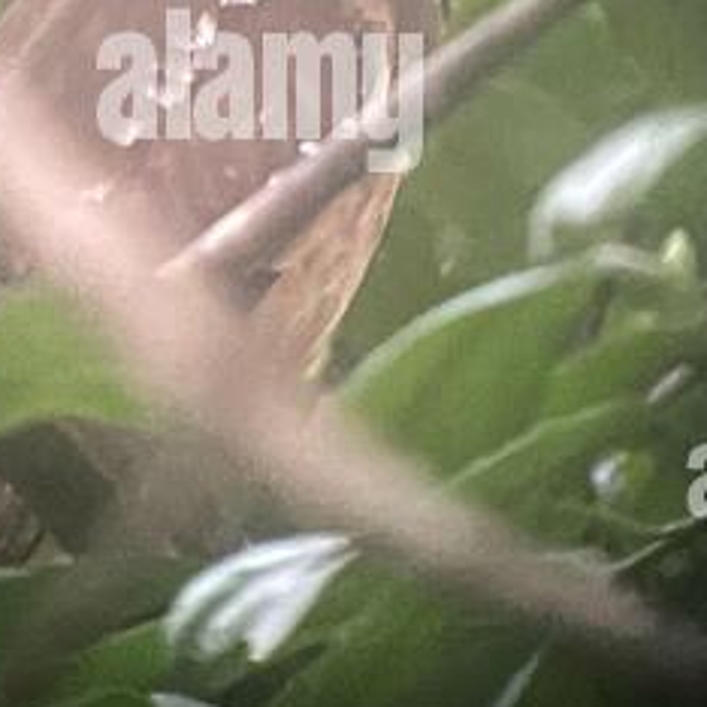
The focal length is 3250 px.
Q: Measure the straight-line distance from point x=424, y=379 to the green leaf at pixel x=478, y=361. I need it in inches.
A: 0.5
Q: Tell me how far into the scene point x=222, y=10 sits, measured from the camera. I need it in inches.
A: 30.3
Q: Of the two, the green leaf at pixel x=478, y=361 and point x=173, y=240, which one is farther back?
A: point x=173, y=240
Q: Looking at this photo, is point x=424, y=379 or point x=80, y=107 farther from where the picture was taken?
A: point x=80, y=107
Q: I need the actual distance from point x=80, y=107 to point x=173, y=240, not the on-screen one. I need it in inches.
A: 1.5
